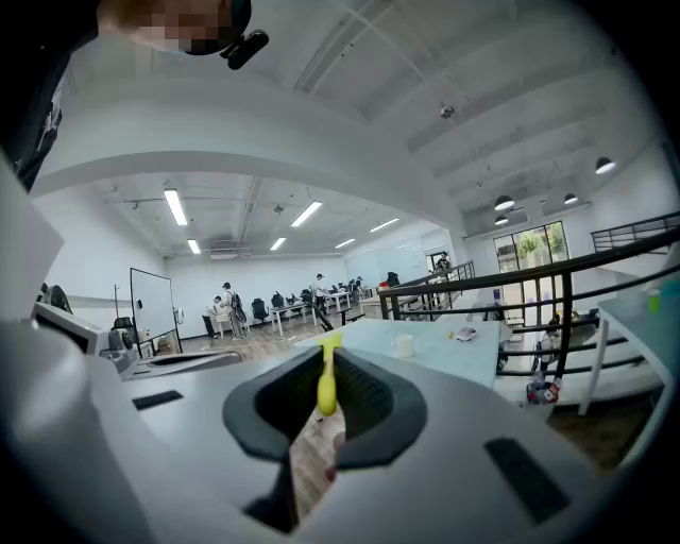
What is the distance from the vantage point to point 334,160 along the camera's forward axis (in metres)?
1.368

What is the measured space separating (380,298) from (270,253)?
5.131m

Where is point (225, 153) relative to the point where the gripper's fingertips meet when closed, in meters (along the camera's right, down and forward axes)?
(-0.688, -0.821, 0.695)

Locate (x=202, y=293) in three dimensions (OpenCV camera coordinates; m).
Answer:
(-4.514, 0.837, 4.700)

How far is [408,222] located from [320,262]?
3.737 metres

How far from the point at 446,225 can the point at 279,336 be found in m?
5.331

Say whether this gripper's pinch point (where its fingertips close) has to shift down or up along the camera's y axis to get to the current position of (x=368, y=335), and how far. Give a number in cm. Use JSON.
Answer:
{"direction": "down", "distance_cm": 41.3}

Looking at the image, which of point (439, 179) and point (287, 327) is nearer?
point (439, 179)

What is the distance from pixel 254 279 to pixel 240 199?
3.446m

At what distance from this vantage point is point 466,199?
174.29 inches

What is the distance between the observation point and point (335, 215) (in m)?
5.021

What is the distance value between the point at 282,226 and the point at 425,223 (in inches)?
190.72

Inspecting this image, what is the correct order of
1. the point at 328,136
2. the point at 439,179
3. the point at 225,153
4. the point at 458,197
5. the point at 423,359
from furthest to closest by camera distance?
the point at 458,197, the point at 439,179, the point at 328,136, the point at 225,153, the point at 423,359

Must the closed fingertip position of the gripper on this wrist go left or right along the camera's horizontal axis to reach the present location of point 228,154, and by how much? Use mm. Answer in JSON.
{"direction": "left", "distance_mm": 674}

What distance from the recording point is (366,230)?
5851 mm

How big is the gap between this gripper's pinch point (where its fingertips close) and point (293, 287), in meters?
6.496

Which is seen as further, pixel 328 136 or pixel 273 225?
pixel 273 225

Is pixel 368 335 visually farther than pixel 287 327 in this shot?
No

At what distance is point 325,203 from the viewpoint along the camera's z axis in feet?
13.964

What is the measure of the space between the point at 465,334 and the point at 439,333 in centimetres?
17.8

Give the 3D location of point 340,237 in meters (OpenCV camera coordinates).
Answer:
(0.352, -1.258, 6.099)

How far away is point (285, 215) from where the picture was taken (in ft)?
14.409

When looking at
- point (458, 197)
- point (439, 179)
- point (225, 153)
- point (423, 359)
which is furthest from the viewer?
point (458, 197)

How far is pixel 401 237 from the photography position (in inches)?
208.13

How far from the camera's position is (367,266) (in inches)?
223.96

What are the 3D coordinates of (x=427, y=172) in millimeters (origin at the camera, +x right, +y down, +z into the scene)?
(2365, -2393, 3232)

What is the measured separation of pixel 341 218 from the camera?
5333 millimetres
